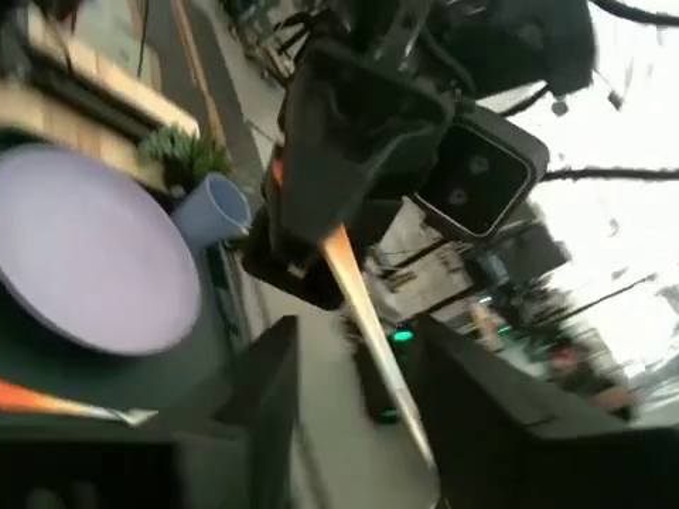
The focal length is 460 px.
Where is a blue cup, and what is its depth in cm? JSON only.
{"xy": [214, 209], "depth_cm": 63.6}
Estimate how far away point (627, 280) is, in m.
3.507
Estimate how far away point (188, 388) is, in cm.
55.7
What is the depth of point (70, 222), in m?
0.528
